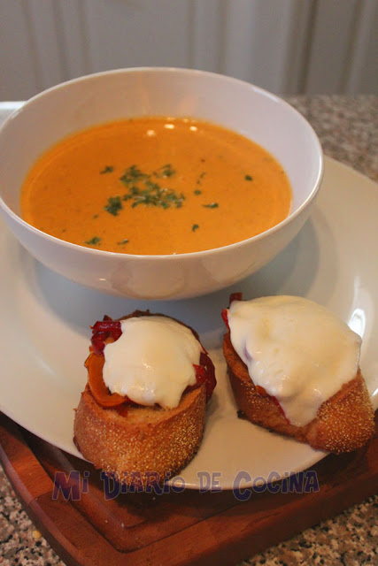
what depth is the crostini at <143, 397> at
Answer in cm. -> 37 cm
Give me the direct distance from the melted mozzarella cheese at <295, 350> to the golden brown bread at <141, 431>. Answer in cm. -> 8 cm
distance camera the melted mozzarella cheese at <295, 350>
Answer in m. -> 0.38 m
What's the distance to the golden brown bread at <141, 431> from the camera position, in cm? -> 37 cm
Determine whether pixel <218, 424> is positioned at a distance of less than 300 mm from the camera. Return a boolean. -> false
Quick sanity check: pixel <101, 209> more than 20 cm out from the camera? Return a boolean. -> true
